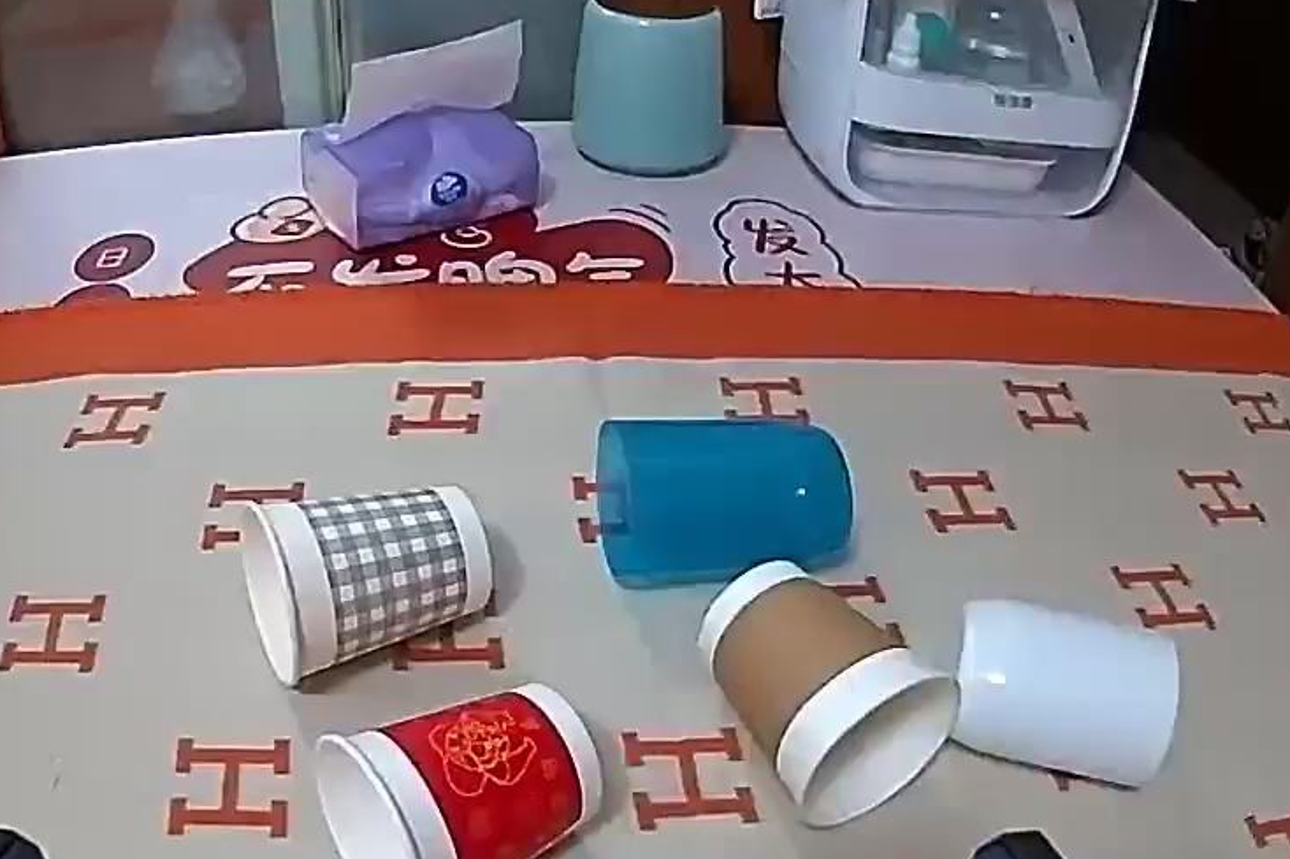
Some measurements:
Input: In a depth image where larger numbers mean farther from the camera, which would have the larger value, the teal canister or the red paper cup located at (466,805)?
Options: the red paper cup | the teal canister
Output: the teal canister
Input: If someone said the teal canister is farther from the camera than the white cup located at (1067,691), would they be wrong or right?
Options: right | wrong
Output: right
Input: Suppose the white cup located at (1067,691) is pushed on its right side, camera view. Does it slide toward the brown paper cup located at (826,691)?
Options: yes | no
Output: yes
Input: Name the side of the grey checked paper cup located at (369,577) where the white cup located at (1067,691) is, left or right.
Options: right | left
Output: right
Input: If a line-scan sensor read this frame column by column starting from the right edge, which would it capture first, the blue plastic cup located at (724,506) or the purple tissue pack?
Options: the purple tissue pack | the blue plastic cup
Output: the blue plastic cup
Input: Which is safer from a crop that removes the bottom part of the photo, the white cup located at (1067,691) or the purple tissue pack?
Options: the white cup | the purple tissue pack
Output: the purple tissue pack
